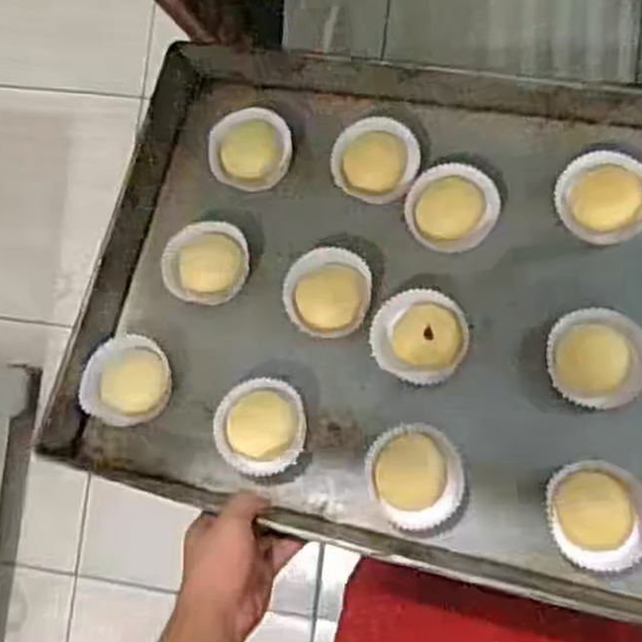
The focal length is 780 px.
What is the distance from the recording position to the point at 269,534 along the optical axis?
638 mm

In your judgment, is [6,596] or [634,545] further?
[6,596]

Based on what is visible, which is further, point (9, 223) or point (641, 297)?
point (9, 223)

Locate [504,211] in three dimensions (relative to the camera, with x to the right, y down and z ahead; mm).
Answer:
(162, -98, 684)

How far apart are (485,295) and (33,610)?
3.244 feet

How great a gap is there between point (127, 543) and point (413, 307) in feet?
2.937

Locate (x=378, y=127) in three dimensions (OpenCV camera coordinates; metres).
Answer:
(0.053, -0.181, 0.715)

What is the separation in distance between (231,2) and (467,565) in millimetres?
544

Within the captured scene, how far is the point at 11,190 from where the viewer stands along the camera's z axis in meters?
1.453

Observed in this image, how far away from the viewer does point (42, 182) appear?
1491mm

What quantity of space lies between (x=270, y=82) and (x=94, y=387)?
1.070 ft

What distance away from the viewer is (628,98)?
66.2cm

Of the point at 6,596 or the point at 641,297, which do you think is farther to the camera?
the point at 6,596

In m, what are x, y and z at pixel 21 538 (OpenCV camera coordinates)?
(-0.487, 0.351, 1.317)

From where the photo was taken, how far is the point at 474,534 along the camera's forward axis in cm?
65.5

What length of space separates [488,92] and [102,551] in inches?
40.12

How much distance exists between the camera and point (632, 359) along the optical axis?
2.089 ft

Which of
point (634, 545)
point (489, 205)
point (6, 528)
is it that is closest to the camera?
point (634, 545)

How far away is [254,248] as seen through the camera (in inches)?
29.60

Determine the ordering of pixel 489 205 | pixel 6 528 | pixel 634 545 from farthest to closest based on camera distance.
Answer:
pixel 6 528
pixel 489 205
pixel 634 545

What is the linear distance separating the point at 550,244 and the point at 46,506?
0.984 metres

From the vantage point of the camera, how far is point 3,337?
4.843 ft

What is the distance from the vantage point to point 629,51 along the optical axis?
1150 mm
